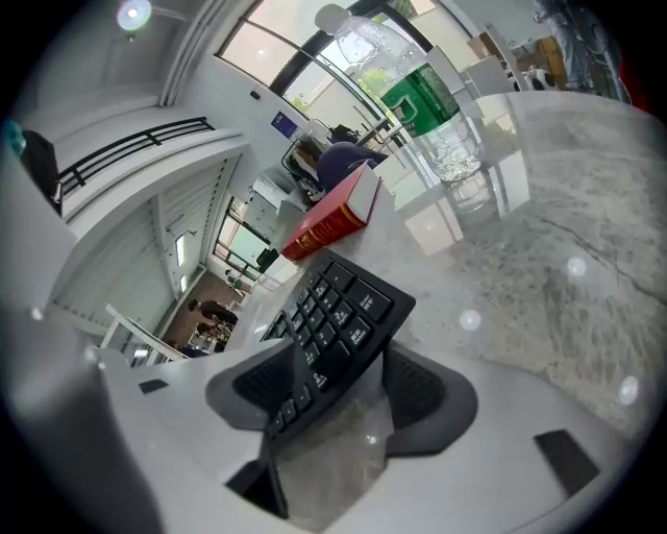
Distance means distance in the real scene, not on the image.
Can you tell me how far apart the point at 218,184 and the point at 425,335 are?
14.143 ft

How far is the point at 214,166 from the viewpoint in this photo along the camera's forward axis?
231.3 cm

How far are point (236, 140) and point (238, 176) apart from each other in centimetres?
81.0

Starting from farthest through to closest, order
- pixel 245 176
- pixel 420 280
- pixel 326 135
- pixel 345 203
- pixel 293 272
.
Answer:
pixel 245 176 > pixel 326 135 > pixel 293 272 > pixel 345 203 > pixel 420 280

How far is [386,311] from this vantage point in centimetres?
8.2

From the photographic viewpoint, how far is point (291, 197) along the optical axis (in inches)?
105.11

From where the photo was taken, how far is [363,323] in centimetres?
8.7

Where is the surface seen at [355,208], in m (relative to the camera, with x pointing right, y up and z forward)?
(0.031, 0.083, 0.229)

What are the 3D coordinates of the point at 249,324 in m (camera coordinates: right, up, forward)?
(-0.277, -0.198, 0.455)

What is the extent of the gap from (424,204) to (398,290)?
13.4cm

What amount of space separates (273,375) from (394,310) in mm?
72

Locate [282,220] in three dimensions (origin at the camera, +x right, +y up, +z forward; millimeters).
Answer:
(-971, 798, 2796)

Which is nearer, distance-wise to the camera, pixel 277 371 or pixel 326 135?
pixel 277 371

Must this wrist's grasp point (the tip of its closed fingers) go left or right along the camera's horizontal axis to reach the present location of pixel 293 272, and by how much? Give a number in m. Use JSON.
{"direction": "left", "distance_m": 0.101}

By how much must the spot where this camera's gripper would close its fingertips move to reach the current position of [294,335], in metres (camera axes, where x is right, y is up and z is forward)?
(-0.026, -0.005, 0.012)

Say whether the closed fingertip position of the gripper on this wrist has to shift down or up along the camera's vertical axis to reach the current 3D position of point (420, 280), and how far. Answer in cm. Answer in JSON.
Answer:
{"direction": "up", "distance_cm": 4.0}

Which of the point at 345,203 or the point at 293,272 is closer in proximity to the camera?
the point at 345,203

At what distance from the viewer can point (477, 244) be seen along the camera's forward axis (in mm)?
93

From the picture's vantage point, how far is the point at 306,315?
119mm

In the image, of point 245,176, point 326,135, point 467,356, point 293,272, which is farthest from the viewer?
point 245,176

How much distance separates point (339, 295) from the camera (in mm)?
108

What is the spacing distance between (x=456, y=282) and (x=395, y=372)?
0.072 meters

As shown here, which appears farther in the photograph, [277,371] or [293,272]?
[293,272]

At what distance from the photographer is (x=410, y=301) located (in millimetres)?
82

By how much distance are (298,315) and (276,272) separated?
1.555 ft

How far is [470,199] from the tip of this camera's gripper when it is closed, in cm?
17.7

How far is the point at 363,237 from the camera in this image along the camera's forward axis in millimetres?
227
